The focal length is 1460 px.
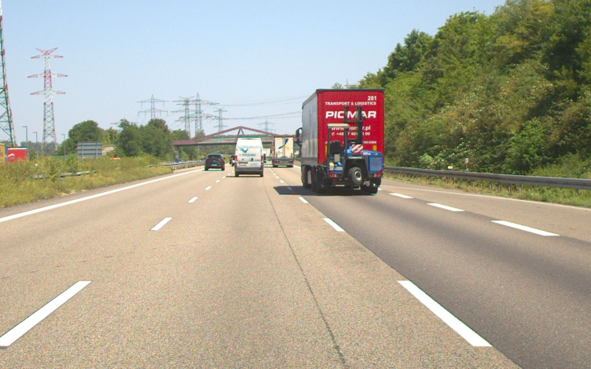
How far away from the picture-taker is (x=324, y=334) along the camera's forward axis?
485 inches

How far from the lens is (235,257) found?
69.2 feet

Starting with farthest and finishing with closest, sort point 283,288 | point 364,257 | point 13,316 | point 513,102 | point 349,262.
point 513,102
point 364,257
point 349,262
point 283,288
point 13,316

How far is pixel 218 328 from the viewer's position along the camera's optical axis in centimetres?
1272

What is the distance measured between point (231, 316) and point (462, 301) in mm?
2788

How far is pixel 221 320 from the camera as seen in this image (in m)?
13.3

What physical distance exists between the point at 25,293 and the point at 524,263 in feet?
24.3

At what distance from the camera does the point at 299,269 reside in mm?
19202

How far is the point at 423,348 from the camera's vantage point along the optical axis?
37.5ft

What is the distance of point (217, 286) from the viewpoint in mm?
16733

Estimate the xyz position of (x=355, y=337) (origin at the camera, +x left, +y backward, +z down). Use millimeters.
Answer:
(-497, -12146, 1262)

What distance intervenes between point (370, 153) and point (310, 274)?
3512cm

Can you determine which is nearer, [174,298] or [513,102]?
[174,298]

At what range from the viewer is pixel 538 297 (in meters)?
15.5

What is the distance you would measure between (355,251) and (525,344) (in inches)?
436

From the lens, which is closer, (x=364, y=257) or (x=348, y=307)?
(x=348, y=307)

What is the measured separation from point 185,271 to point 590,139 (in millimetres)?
42533

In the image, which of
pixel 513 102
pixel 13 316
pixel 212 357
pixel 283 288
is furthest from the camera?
pixel 513 102

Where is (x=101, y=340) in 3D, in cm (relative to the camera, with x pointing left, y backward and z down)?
(158, -1188, 126)

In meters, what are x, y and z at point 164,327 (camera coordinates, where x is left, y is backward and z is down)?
(1.15, -12.86, 1.25)

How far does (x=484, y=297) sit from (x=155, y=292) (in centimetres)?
354

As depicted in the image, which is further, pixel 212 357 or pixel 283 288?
pixel 283 288

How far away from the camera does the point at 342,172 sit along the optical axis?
5322 cm
